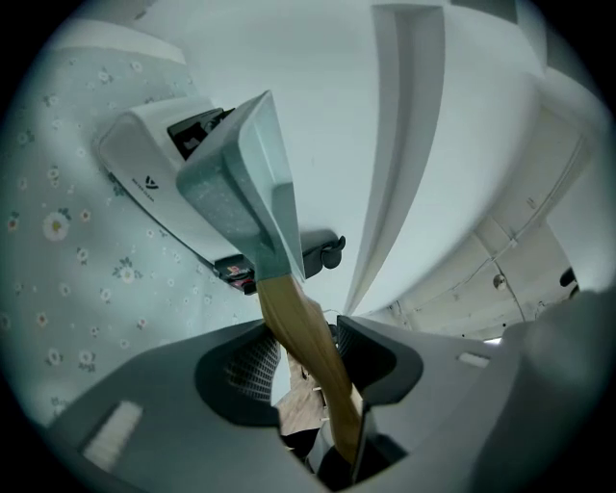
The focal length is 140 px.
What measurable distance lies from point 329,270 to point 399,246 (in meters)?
0.627

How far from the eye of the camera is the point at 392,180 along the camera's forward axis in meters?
0.665

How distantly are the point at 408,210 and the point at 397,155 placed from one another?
27.8cm

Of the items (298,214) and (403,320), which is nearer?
(298,214)

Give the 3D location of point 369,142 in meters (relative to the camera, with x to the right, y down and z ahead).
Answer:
(0.255, -0.425, 0.492)

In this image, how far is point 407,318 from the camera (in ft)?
10.981

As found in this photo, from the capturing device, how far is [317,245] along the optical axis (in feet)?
3.155

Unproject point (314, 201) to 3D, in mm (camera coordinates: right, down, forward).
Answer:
(37, -219, 681)

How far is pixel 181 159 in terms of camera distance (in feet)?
0.310

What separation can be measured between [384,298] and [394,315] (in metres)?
2.023

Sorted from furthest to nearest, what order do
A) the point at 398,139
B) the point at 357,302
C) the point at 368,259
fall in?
the point at 357,302, the point at 368,259, the point at 398,139

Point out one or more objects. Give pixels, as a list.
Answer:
- pan (241, 182)
- stove (153, 164)
- handle (303, 337)

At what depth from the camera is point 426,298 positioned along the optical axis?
2548 millimetres

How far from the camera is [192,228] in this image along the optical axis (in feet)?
0.440

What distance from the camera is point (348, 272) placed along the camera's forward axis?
1456 millimetres

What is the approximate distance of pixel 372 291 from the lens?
69.72 inches

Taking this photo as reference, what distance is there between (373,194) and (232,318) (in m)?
0.811

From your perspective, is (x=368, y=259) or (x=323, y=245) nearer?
(x=323, y=245)
